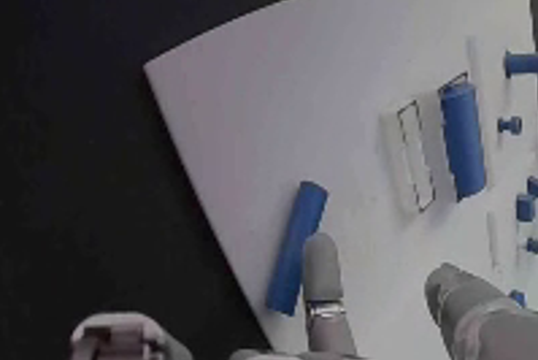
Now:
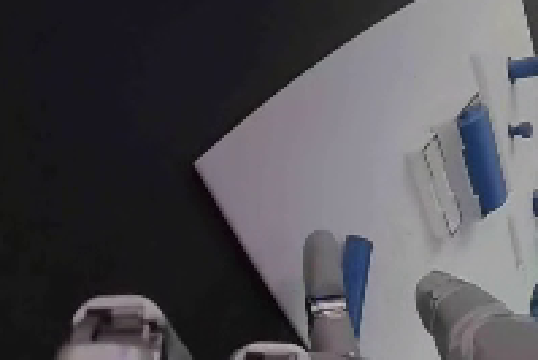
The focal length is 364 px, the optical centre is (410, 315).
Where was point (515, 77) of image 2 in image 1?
[511, 71]
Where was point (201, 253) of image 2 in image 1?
[139, 165]
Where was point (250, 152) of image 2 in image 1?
[205, 71]
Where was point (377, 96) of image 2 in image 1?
[355, 47]
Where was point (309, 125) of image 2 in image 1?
[275, 59]
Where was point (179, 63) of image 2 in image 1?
out of view
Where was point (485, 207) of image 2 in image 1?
[461, 189]
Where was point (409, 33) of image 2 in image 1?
out of view
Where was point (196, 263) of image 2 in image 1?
[132, 176]
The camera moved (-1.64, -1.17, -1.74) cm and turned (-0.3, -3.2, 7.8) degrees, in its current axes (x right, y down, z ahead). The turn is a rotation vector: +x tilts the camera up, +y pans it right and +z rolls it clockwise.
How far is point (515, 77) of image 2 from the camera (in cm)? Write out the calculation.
Match in image 1: (511, 71)
Lens distortion: too large to triangulate
Depth by eye ≈ 31.0 cm
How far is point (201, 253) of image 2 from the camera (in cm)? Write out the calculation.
Match in image 1: (139, 165)
Lens distortion: too large to triangulate
Depth by eye ≈ 13.6 cm
